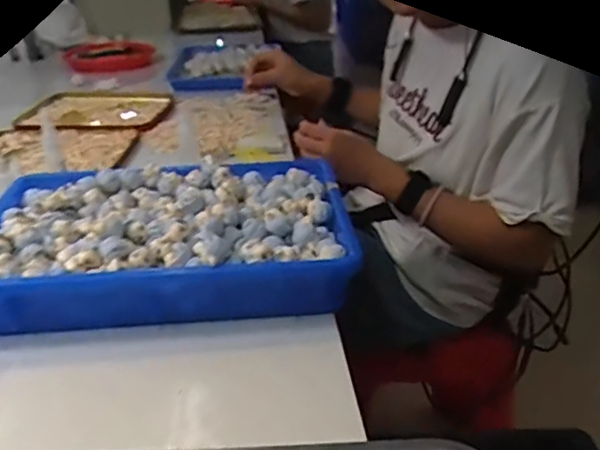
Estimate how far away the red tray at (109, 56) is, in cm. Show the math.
Endpoints: (64, 60), (155, 50)
Actual size ≈ 22.0 cm
Apparent size = √((155 − 64)² + (60 − 50)²) = 92 px
Focal length ≈ 590 px
Depth = focal length × actual size / apparent size = 590 × 22.0 / 92 = 141.1 cm
